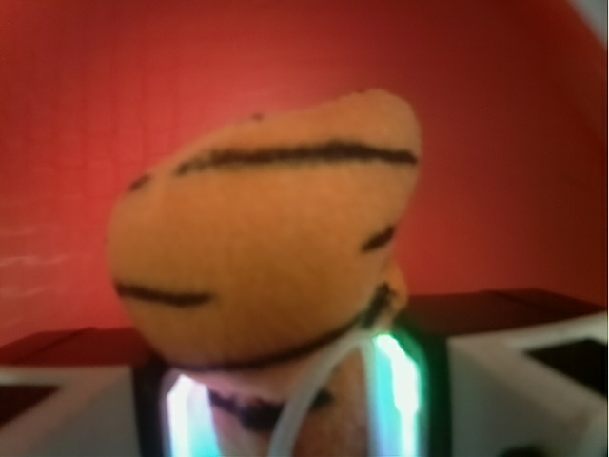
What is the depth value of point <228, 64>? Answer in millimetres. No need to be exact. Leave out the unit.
98
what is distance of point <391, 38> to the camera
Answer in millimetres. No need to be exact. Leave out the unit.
100
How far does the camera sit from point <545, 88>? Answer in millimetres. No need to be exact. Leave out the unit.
100
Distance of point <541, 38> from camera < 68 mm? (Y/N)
N.
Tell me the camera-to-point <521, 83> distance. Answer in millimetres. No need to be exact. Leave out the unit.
100
